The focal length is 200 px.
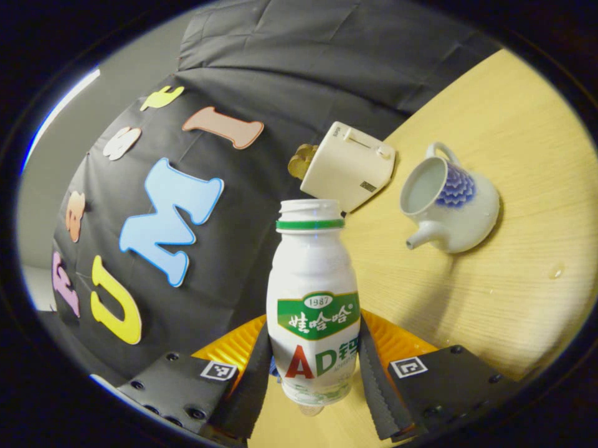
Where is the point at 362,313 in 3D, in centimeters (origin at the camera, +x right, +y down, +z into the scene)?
(4.4, 7.3, 12.3)

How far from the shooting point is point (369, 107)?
54.1 centimetres

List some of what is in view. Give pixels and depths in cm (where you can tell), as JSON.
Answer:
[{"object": "water bottle", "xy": [313, 305]}, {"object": "toaster", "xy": [350, 164], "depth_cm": 36.9}, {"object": "teapot", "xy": [452, 202], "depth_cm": 10.5}, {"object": "worktop", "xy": [509, 298]}]

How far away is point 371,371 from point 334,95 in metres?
0.740

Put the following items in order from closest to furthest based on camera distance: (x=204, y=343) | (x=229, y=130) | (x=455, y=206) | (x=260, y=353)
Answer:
(x=260, y=353)
(x=455, y=206)
(x=204, y=343)
(x=229, y=130)

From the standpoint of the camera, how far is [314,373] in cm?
8.6

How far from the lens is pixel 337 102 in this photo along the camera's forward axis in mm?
534

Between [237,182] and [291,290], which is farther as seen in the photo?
[237,182]

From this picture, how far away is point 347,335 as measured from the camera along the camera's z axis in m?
0.094

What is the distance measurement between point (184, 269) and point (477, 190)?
64.0 centimetres

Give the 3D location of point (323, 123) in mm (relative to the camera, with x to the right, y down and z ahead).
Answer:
(72, -357, 545)

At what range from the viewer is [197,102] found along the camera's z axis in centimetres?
60.4

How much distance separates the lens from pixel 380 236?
13.39 inches

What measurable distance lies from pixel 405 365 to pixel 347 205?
48.9 centimetres

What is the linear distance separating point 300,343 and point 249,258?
48.1cm

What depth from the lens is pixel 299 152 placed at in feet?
1.526

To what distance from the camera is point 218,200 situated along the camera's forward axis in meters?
0.557

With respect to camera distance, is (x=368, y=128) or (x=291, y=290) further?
(x=368, y=128)
